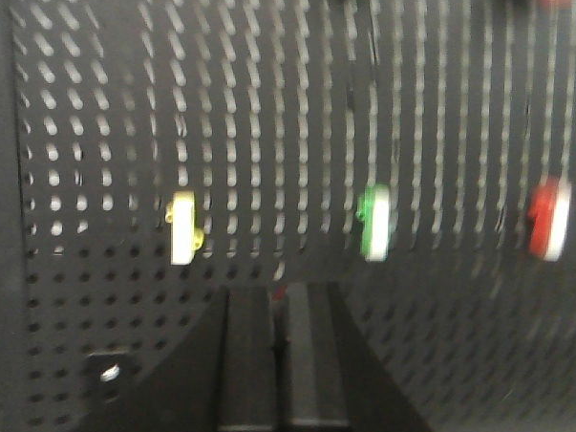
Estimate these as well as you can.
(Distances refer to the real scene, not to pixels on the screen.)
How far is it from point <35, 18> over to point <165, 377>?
roughly 10.8 inches
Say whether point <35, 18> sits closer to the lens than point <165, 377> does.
nope
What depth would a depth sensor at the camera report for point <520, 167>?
13.2 inches, roughly.
